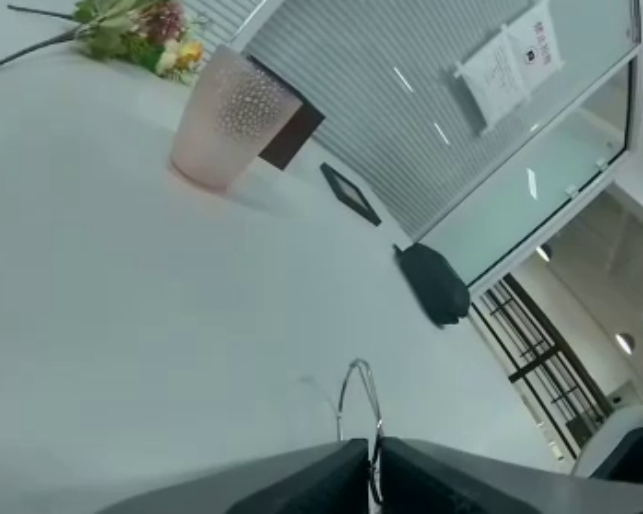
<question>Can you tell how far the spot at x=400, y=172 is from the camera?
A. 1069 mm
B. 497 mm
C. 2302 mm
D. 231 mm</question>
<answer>A</answer>
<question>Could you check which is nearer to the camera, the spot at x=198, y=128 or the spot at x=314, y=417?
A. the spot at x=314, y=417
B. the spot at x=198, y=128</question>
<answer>A</answer>
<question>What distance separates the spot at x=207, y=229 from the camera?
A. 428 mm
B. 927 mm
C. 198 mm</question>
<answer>C</answer>
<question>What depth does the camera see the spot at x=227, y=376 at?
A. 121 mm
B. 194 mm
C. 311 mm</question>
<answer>A</answer>
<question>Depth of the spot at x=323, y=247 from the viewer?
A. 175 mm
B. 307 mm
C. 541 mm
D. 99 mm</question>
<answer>B</answer>
